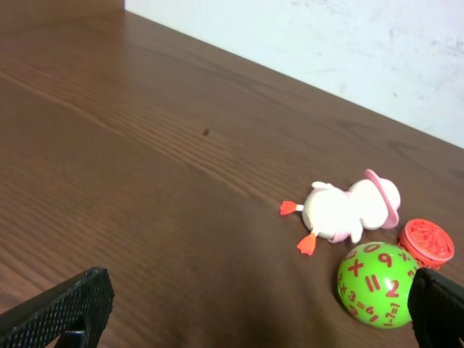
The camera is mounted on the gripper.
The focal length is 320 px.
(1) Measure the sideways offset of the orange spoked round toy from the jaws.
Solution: 0.175 meters to the right
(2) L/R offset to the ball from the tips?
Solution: 0.092 meters to the right
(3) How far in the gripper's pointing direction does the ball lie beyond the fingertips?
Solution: 0.106 meters
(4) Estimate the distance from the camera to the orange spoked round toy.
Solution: 0.320 meters
